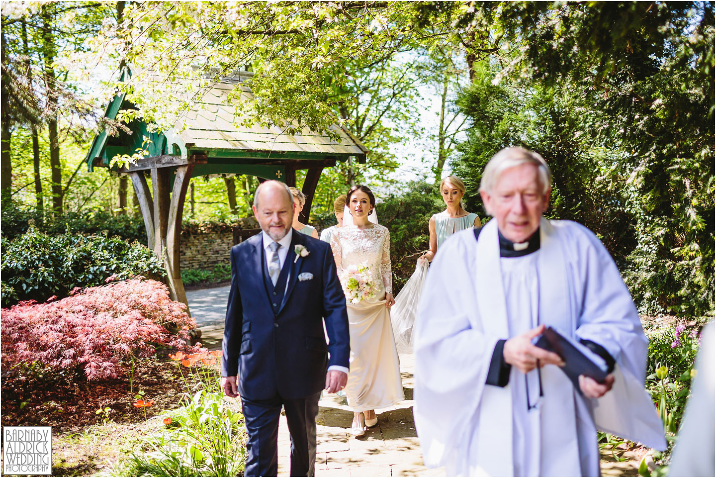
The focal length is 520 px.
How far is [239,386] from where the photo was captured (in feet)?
10.2

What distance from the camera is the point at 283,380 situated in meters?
3.01

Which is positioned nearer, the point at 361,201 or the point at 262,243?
the point at 262,243

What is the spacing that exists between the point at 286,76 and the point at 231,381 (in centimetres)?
434

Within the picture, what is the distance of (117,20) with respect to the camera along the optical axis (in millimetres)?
16703

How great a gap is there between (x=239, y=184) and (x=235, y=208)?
3.83ft

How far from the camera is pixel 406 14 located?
5.92 m

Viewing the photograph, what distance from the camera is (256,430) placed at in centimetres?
304

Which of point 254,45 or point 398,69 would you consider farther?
point 398,69

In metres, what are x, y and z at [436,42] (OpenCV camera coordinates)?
(1.04, -2.62, 6.91)

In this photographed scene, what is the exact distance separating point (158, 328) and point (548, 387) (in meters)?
4.87

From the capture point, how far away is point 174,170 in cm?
859

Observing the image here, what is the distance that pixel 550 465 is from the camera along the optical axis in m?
2.11

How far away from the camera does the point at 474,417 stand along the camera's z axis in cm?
223

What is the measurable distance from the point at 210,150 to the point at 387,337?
4090 millimetres

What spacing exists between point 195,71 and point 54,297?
3.27 metres

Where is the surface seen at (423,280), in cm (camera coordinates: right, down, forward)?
(82, 52, 645)

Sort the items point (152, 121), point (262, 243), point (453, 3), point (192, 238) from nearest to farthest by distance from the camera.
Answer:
point (262, 243), point (453, 3), point (152, 121), point (192, 238)

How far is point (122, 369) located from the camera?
6047 millimetres

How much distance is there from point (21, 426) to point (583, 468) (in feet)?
15.4

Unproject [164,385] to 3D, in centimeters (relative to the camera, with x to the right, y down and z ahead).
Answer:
(-233, 177, 628)

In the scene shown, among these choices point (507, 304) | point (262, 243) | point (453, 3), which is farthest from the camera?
point (453, 3)

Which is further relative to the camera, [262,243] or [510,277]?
[262,243]
